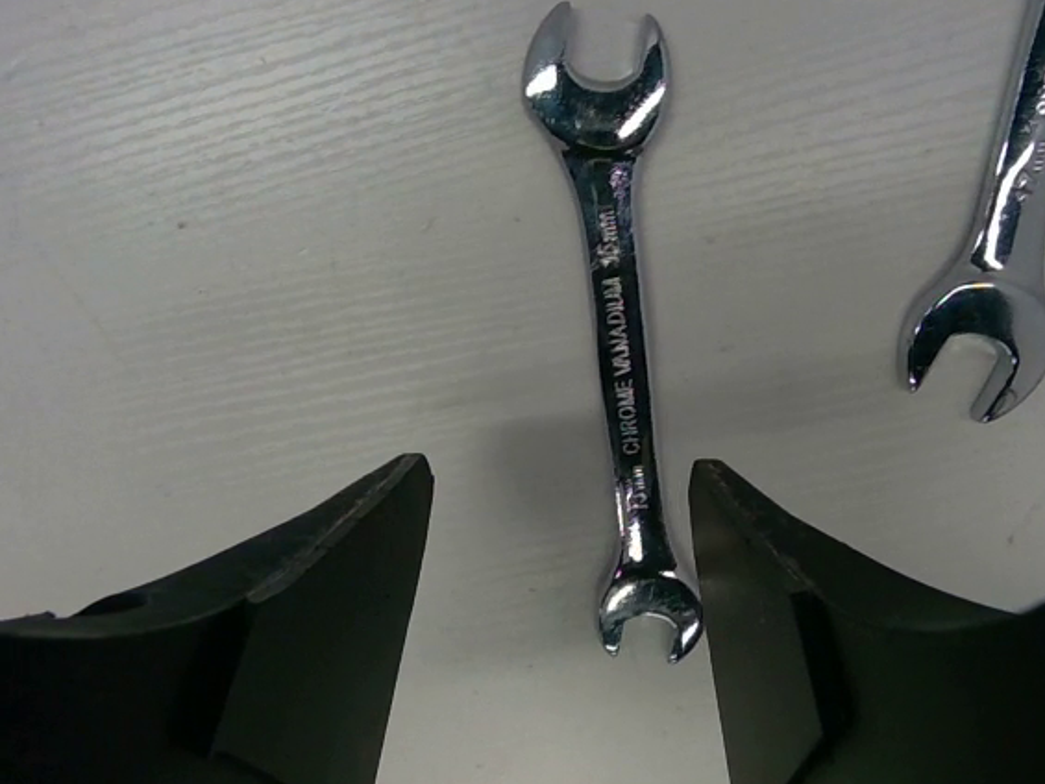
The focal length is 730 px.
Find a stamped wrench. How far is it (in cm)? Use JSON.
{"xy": [620, 331], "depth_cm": 16.4}
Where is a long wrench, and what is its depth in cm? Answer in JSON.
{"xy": [1021, 178], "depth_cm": 15.5}
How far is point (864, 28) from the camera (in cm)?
14.9
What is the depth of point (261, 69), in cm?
15.1
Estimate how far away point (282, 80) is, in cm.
15.2
